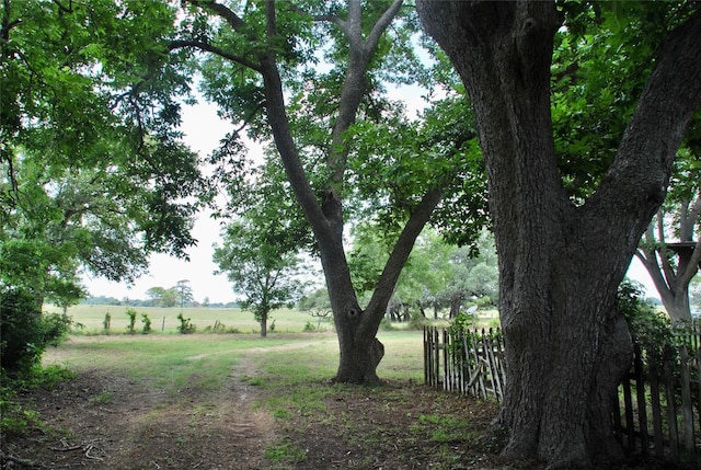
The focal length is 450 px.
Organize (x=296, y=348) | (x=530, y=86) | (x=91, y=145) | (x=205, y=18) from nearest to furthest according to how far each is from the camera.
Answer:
(x=530, y=86), (x=91, y=145), (x=205, y=18), (x=296, y=348)

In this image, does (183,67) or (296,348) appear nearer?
(183,67)

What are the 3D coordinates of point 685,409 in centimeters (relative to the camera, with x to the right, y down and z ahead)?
(350, 182, 473)

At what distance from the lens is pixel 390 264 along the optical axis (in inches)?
423

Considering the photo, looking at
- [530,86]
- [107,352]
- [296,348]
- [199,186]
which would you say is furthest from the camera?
[296,348]

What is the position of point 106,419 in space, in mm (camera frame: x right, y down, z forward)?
(-3886, 2934, 7223)

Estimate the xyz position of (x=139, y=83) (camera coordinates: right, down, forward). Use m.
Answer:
(-4.38, -3.14, 9.41)

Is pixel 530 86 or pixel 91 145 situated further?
pixel 91 145

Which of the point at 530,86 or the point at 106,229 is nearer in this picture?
the point at 530,86

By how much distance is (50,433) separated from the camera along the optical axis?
6020 millimetres

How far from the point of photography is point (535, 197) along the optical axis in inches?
184

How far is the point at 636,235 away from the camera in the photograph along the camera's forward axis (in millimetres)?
4543

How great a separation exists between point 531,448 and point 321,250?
7.02 metres

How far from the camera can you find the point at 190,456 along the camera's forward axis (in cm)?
538

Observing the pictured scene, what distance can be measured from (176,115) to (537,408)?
9.28m

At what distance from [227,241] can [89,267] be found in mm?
10156

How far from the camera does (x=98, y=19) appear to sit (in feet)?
19.2

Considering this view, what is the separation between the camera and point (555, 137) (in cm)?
586

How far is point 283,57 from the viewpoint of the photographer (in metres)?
11.3

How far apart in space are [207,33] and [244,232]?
23.3 ft

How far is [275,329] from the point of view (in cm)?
3456

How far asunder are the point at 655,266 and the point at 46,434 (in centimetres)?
1999

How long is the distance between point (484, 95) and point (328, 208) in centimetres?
688
